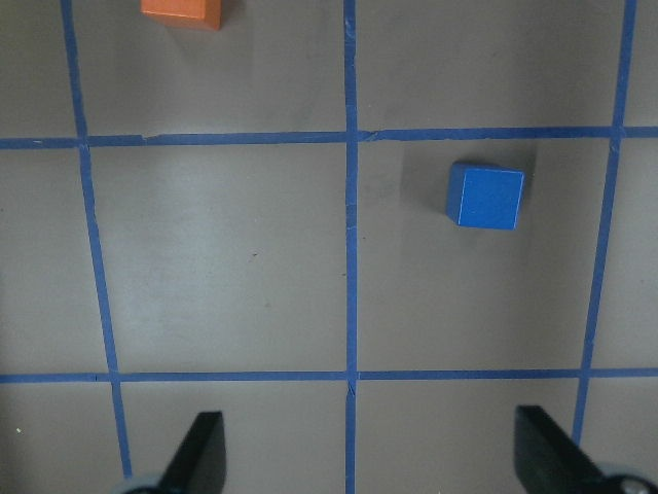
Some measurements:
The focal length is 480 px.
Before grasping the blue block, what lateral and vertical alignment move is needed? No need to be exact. 11 centimetres right / 8 centimetres up
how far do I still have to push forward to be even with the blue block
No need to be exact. 24 centimetres
